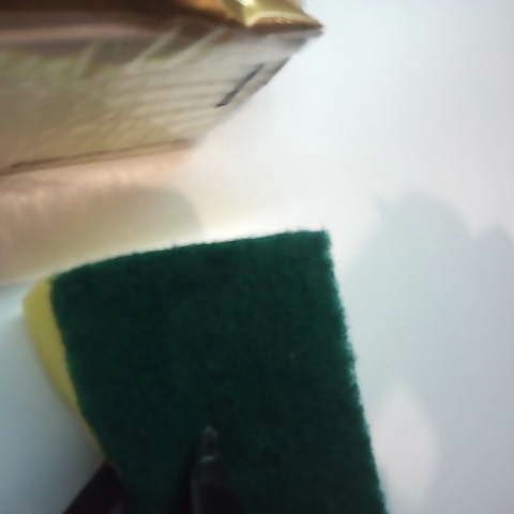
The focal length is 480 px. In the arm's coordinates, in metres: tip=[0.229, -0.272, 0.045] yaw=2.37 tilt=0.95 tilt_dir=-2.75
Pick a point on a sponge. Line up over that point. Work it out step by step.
Sponge: pixel (170, 343)
Going straight down, the gripper lands at: (167, 453)
Error right in the picture ≈ -0.005 m
Error up in the picture ≈ 0.018 m
Picture right, in the arm's axes = (cos(yaw), sin(yaw)) = (cos(2.37), sin(2.37)) = (-0.717, 0.697)
Picture up, in the arm's axes = (-sin(yaw), cos(yaw)) = (-0.697, -0.717)
Move = error right × picture right + error up × picture up = -0.005 × (-0.717, 0.697) + 0.018 × (-0.697, -0.717) = (-0.009, -0.016) m
Target = tip + move = (0.229, -0.272) + (-0.009, -0.016) = (0.220, -0.288) m
Length of the move = √((-0.009)² + (-0.016)²) = 0.018 m
Lined up before the move (within 0.02 m)? 0.018 < 0.02, so yes
